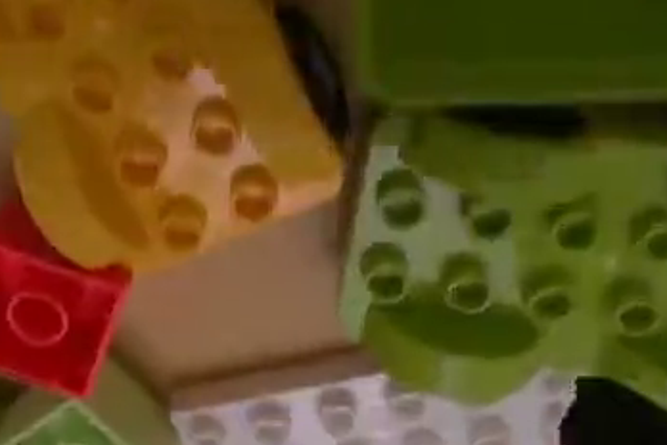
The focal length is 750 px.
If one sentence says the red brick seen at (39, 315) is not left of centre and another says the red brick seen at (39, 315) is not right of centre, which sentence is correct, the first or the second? the second
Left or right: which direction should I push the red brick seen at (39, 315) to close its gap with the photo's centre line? right
